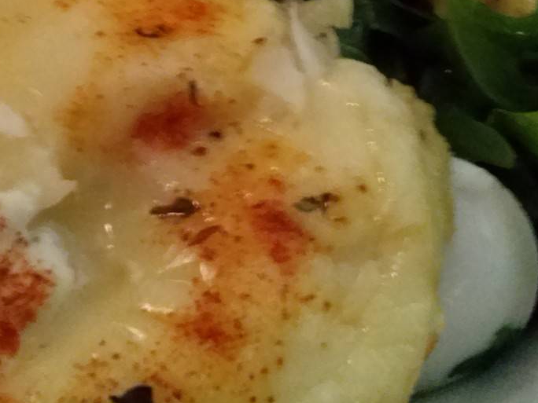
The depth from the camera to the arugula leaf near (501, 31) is 19.6 centimetres.
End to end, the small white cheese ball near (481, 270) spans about 2.5 centimetres.
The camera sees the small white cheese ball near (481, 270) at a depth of 18.9 centimetres.
